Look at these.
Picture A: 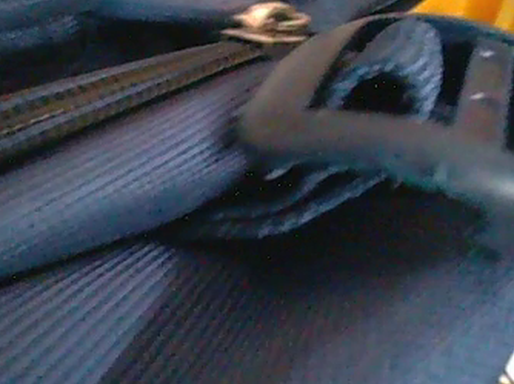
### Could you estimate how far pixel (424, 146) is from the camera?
~5.7 cm

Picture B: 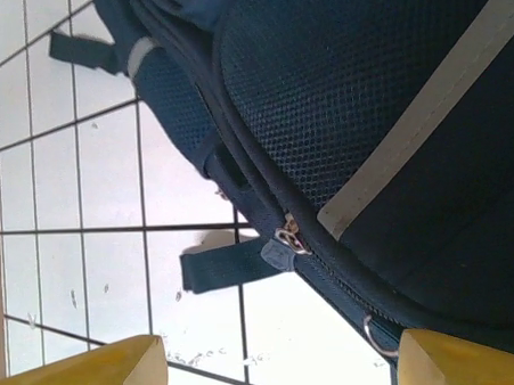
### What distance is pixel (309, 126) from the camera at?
~14.7 cm

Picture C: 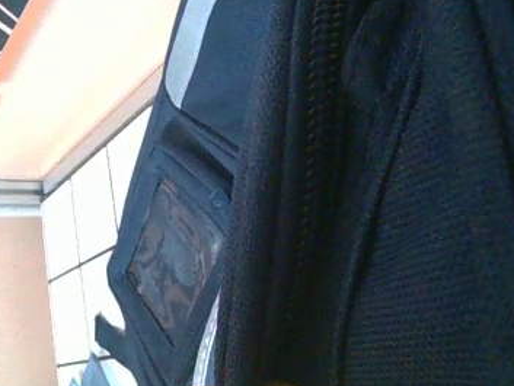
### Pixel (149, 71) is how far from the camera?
~49.4 cm

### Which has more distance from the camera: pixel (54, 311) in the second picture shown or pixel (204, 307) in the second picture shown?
pixel (54, 311) in the second picture shown

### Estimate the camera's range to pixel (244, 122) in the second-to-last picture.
~16.9 cm

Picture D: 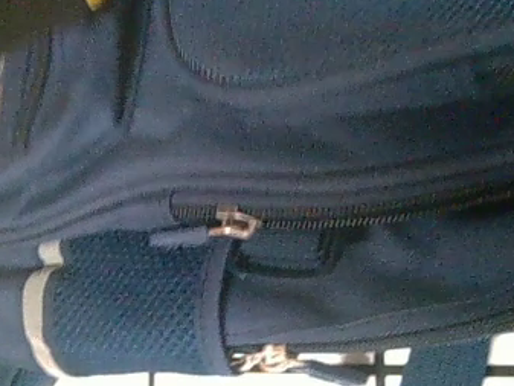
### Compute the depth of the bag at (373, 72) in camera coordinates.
~13.8 cm

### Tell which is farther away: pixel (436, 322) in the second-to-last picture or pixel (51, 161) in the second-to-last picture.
pixel (51, 161) in the second-to-last picture

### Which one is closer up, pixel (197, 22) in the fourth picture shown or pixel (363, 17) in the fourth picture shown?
pixel (363, 17) in the fourth picture shown

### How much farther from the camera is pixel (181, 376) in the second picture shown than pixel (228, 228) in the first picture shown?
25.4 cm

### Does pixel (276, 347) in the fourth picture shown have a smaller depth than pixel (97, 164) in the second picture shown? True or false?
true

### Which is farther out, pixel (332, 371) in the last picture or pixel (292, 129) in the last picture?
pixel (332, 371) in the last picture

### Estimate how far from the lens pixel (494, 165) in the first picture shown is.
~5.6 cm

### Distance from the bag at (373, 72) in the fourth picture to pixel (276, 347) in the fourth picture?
~8.3 cm

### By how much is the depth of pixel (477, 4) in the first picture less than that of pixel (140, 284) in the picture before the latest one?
25.6 cm

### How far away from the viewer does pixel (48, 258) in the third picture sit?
~67.9 cm

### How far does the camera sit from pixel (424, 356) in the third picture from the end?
~7.7 cm

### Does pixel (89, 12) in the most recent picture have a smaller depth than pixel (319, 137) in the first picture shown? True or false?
false

